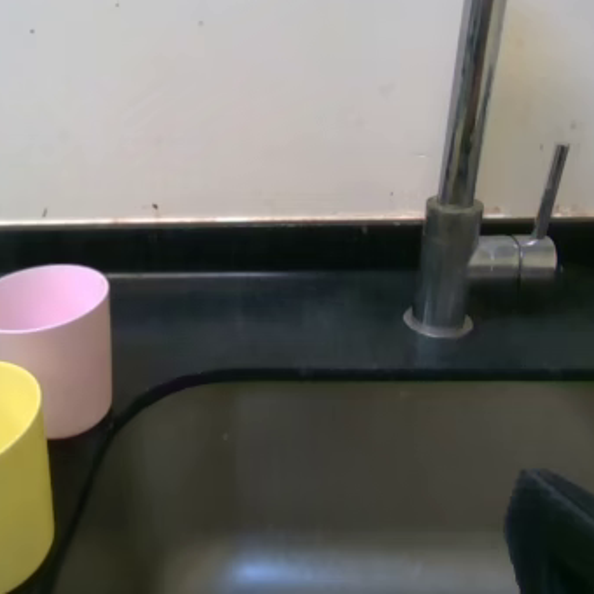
If the robot grabbed at the view's centre and missed the faucet, on which side of the faucet did that attempt land, left or right?

left

If a robot told to pick up whichever of the faucet or the pink cup is on the left grabbed the wrong one, which did it grab?

the faucet

If this photo were printed on thin paper and viewed from the back against a light, which side would the pink cup be on, right or left?

right

